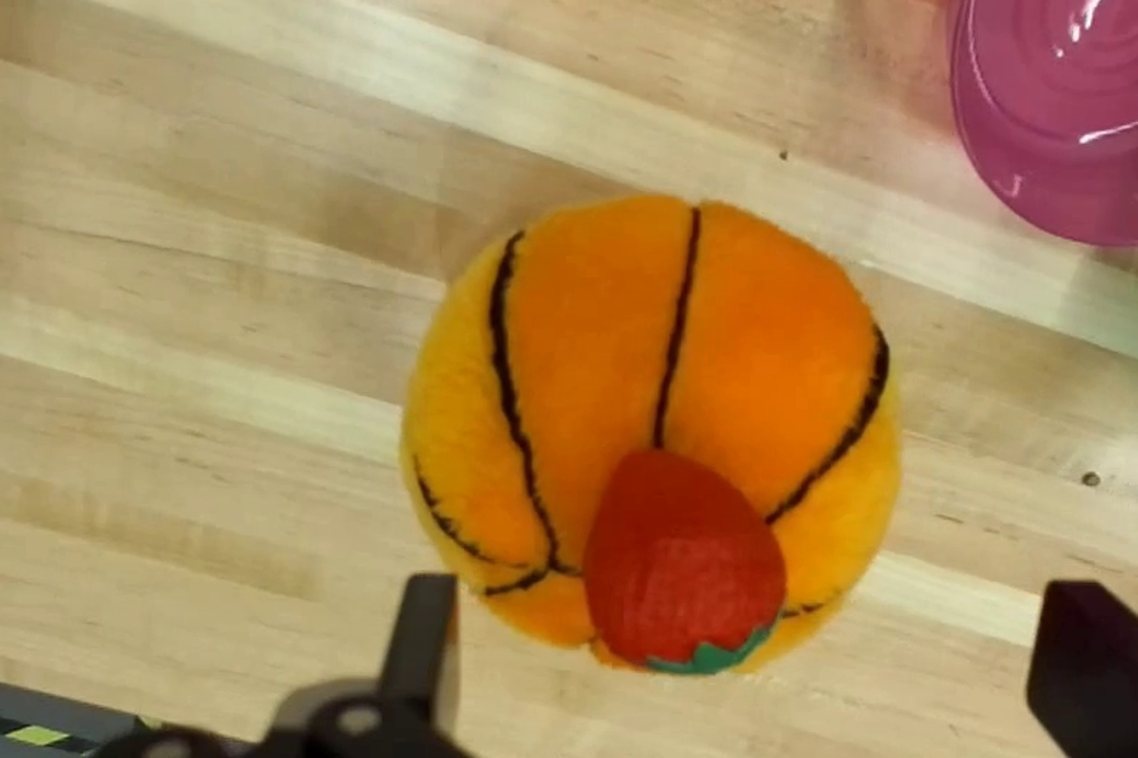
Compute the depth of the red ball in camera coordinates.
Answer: ~21.5 cm.
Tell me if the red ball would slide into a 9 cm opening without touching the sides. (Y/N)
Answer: Y.
